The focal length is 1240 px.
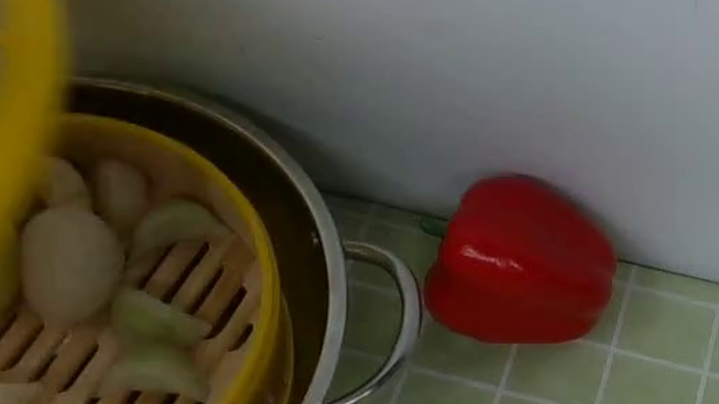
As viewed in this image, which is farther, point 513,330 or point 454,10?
point 513,330

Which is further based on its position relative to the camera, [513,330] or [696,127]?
[513,330]

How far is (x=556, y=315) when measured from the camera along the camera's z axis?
1.943 feet

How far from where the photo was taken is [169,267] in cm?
58.5

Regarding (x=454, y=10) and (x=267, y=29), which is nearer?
(x=454, y=10)

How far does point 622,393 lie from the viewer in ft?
1.965

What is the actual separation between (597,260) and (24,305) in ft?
0.850

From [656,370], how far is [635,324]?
0.028m

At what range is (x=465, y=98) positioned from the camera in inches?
23.31

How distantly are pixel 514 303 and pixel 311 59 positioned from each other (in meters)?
0.151

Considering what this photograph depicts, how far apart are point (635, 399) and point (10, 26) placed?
12.81 inches

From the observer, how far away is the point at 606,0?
0.515 metres

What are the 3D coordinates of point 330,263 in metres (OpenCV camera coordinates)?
(-0.013, 0.028, 0.568)

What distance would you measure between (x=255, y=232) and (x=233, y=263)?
0.080 feet

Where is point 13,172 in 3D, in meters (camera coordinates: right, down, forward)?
(-0.114, -0.009, 0.443)

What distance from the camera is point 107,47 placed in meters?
0.655

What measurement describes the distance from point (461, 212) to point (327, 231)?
65mm

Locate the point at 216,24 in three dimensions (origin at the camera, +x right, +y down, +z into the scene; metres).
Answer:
(-0.065, -0.083, 0.613)

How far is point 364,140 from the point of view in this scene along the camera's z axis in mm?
645

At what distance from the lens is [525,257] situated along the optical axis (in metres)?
0.575

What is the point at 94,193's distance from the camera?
1.982 ft
